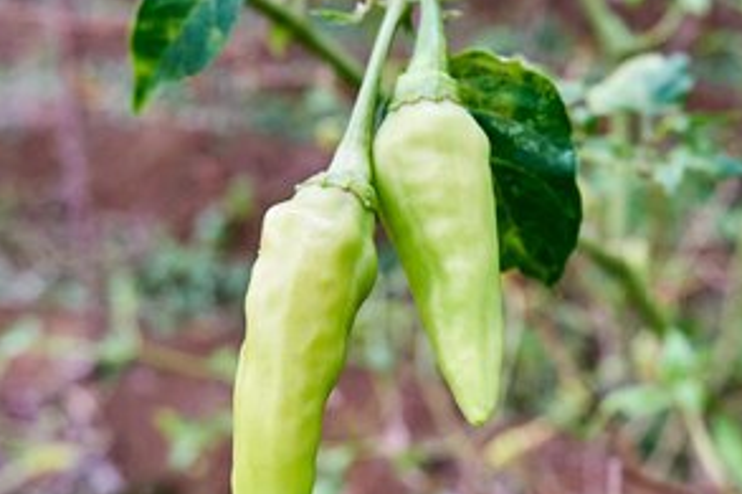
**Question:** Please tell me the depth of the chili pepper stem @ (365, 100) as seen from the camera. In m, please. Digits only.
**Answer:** 0.189

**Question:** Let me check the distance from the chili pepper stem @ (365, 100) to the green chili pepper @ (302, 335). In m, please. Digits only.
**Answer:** 0.033

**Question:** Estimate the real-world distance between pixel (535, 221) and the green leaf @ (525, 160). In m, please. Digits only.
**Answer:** 0.010

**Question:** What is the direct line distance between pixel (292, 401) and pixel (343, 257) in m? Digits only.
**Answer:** 0.020

